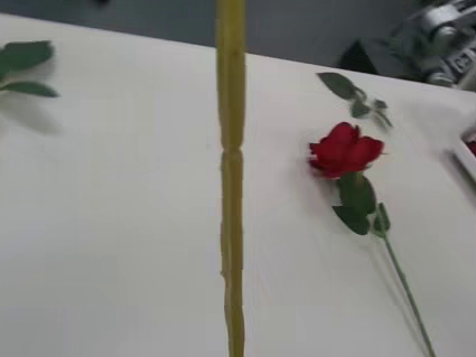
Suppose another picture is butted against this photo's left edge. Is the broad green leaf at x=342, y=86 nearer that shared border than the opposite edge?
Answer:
No
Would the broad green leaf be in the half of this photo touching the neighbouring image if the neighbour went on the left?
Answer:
No
